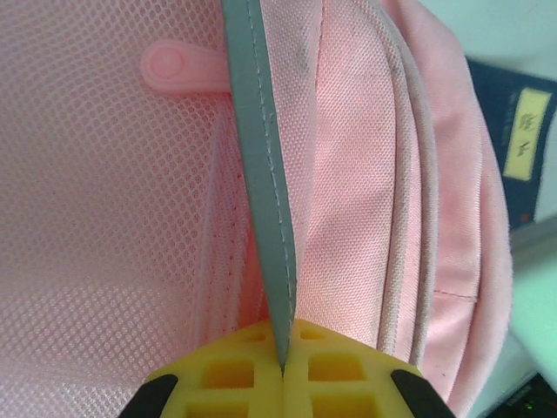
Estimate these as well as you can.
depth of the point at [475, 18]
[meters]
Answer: The camera is 0.356 m from the point at [475, 18].
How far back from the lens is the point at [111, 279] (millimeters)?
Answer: 101 mm or so.
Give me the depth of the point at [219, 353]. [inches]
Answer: It's about 2.8 in away.
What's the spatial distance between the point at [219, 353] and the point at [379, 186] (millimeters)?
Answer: 70 mm
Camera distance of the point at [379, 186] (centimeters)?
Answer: Somewhere near 11.1 cm.
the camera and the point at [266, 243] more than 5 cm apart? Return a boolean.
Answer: true
